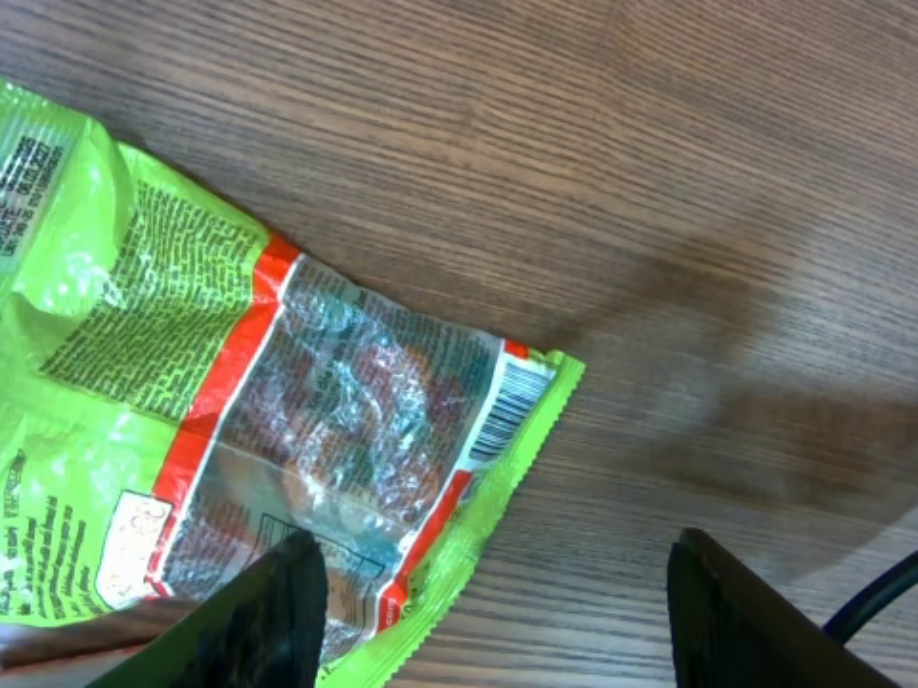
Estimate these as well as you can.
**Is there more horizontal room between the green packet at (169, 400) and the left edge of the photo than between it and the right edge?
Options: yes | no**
no

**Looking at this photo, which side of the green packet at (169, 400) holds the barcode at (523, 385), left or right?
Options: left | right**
right

